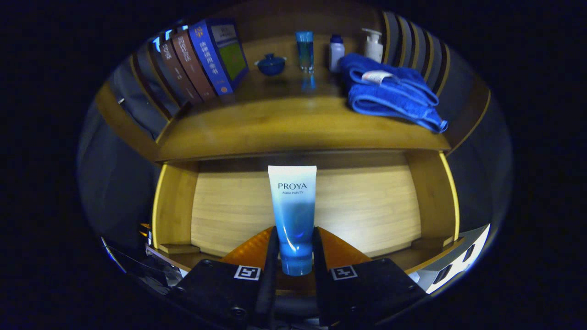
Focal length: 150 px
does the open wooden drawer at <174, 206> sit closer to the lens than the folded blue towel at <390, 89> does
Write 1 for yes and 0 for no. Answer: 0
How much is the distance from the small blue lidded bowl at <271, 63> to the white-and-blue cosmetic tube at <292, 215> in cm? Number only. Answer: 32.6
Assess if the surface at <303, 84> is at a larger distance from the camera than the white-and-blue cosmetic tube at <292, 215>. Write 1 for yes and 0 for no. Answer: 1
